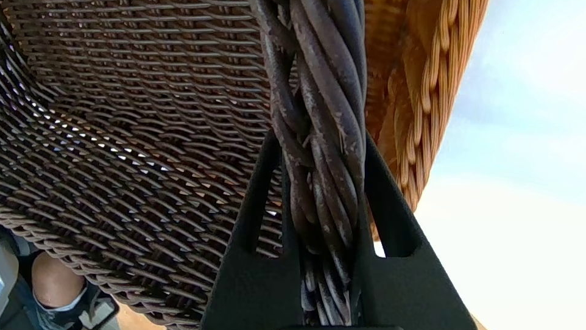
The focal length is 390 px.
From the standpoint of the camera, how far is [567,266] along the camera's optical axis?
0.324 m

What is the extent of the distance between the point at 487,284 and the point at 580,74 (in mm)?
193

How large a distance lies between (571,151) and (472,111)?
2.78 inches

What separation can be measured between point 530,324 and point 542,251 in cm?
7.7

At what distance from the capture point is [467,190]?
0.333 metres

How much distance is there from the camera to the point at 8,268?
1.627 feet

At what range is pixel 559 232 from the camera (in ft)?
1.035

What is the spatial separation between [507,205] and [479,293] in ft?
0.309

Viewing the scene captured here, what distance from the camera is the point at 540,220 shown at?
318mm

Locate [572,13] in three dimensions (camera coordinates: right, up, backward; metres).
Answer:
(0.174, 0.094, -0.247)

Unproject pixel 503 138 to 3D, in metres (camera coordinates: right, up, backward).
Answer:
(0.158, 0.020, -0.301)

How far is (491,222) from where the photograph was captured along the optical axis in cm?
33.6

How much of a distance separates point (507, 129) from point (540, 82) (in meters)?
0.040

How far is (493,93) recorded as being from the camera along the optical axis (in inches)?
11.32

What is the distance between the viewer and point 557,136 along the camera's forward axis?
0.934 feet

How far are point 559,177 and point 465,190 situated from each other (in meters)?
0.066

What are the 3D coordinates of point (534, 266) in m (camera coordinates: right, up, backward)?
(0.199, -0.083, -0.335)

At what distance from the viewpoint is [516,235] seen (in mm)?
331
